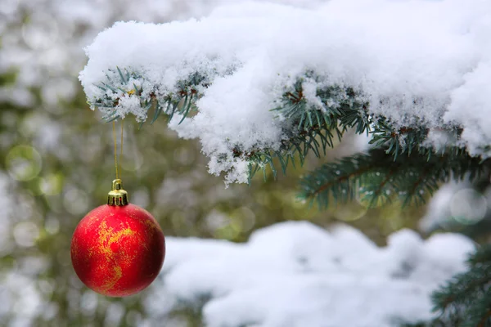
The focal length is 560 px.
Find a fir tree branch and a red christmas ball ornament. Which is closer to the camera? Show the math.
Fir tree branch: at (387, 177), depth ~ 41.4 cm
Red christmas ball ornament: at (118, 247), depth ~ 35.2 cm
Depths: 35.2 < 41.4
Closer to the camera: red christmas ball ornament
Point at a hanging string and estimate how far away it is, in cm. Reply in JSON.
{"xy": [115, 148], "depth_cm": 34.3}
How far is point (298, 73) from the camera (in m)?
0.28
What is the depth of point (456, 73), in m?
0.30
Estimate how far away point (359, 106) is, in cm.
30.0
